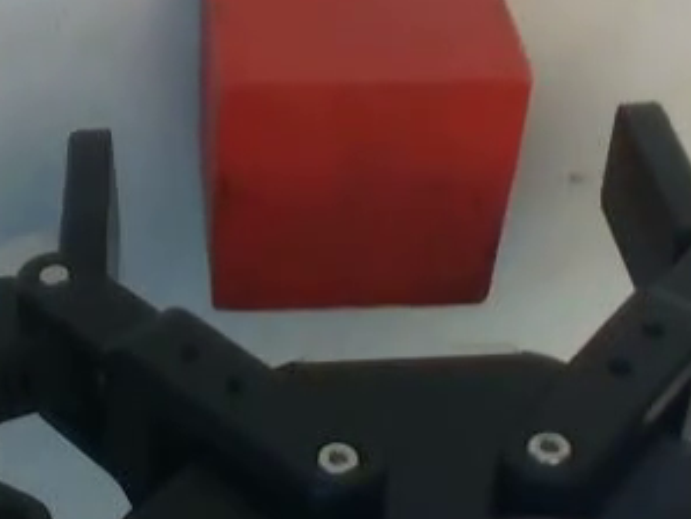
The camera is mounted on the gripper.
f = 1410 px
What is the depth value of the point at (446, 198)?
About 23.7 cm
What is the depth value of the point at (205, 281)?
About 30.8 cm
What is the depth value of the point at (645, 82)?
About 29.0 cm
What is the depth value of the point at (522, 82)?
About 22.5 cm
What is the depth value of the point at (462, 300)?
About 25.3 cm
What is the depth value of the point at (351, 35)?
About 22.9 cm
